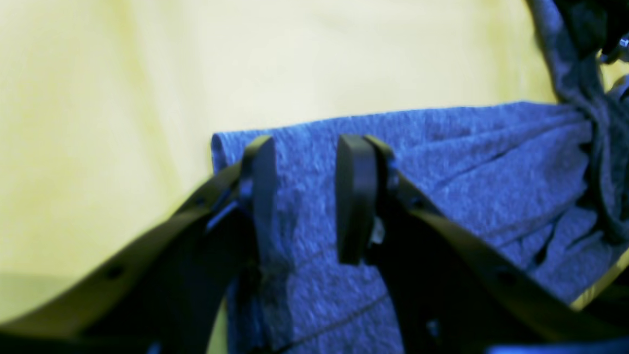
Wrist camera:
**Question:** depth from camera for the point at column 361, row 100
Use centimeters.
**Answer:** ~18.1cm.

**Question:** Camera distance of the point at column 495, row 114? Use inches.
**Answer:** ~8.9in.

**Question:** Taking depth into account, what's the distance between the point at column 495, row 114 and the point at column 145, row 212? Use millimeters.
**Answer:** ~243mm.

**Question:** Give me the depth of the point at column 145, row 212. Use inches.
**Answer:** ~5.2in.

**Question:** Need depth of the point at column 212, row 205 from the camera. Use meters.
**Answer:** ~0.085m.

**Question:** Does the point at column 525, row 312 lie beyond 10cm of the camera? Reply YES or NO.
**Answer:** NO.

